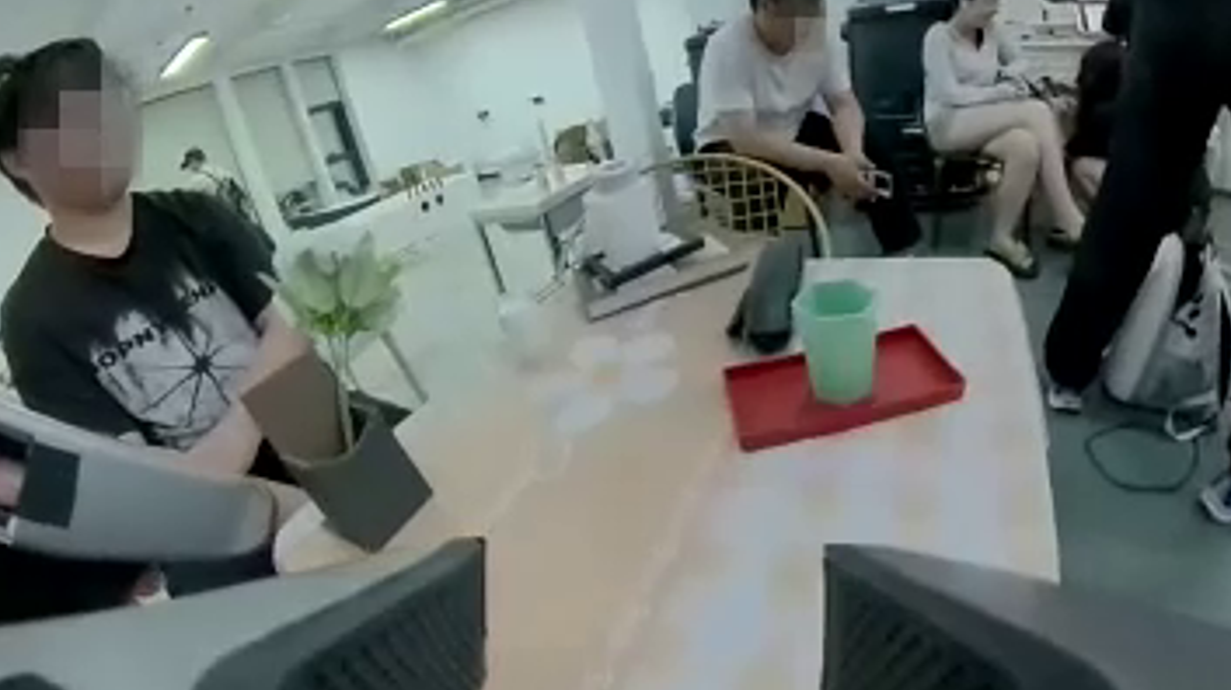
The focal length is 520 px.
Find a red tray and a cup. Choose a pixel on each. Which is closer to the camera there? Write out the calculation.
Red tray: pixel (768, 392), depth ≈ 46.6 cm
Cup: pixel (838, 322), depth ≈ 39.3 cm
Compare the depths: 39.3 < 46.6
Closer: cup
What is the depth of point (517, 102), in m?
4.864
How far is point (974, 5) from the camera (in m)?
1.821
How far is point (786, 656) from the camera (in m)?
0.249
